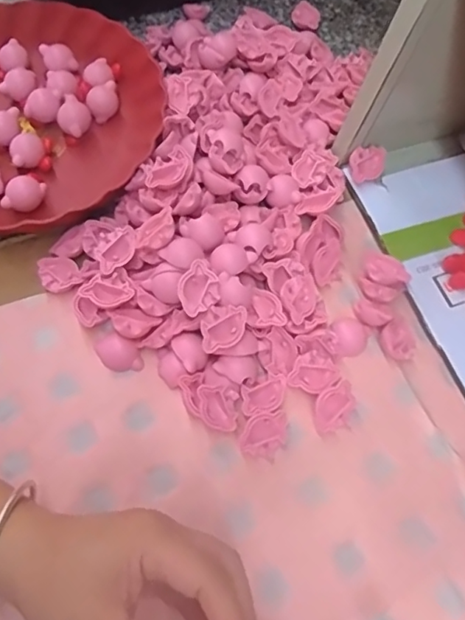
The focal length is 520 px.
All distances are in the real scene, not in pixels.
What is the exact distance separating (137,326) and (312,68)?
310 millimetres

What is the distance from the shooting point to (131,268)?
0.382 m

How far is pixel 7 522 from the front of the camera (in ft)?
0.867

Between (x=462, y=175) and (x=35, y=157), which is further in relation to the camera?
(x=462, y=175)

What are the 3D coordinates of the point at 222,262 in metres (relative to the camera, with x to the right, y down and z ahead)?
(-0.007, -0.034, 0.364)

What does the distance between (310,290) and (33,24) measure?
349 mm

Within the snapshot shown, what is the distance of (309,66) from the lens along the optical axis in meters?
0.489

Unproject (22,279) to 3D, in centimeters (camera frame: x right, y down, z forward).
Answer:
(-16.0, -2.3, 38.4)

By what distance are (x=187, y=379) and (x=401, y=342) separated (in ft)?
0.519

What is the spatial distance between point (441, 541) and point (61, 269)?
312 millimetres

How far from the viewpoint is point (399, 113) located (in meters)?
0.415

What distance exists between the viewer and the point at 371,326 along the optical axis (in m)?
0.406

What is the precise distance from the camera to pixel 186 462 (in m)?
0.358

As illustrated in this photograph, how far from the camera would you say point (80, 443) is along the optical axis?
347mm

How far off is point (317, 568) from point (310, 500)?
37mm

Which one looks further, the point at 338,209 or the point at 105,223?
the point at 338,209

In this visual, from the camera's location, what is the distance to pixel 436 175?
454 millimetres

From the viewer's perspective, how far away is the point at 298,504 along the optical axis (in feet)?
1.174

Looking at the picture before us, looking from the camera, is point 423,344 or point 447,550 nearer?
point 447,550

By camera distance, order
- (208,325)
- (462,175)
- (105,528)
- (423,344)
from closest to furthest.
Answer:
(105,528) → (208,325) → (423,344) → (462,175)

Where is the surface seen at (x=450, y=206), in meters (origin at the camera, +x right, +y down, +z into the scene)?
(0.178, -0.087, 0.445)

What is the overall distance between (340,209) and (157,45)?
234 mm

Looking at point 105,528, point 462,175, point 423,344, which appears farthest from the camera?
point 462,175
